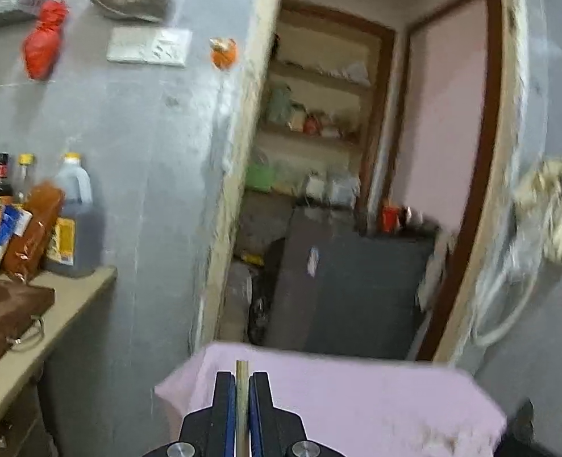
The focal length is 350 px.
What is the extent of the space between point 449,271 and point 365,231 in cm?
36.2

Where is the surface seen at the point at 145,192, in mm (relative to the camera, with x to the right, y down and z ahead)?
(-284, -83, 703)

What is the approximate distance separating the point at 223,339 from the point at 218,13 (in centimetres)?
148.2

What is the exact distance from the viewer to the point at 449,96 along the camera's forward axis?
1.39 meters

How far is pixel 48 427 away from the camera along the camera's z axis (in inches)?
29.23

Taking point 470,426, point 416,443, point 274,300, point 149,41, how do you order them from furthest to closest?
point 274,300 → point 149,41 → point 470,426 → point 416,443

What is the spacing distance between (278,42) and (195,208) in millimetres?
1600

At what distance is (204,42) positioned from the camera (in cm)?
66.3

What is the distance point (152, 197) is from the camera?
70.8 cm

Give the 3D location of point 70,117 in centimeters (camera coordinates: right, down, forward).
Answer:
(-44.5, -26.6, 64.2)

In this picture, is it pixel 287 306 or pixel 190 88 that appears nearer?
pixel 190 88

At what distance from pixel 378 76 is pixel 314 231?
123.9 centimetres

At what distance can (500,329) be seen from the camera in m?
0.80

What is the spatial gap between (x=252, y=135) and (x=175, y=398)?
0.56 meters

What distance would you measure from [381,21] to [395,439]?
7.340 feet

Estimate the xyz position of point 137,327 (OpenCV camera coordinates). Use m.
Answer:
(-0.338, 0.226, 0.750)

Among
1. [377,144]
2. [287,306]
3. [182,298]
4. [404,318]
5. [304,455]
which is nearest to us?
[304,455]

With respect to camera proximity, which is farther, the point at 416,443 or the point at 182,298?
the point at 182,298

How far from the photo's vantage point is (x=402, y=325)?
1.30 m

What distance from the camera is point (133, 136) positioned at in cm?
67.7

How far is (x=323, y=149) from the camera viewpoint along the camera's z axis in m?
2.12

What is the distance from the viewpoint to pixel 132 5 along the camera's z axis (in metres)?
0.56

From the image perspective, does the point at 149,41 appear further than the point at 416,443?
Yes
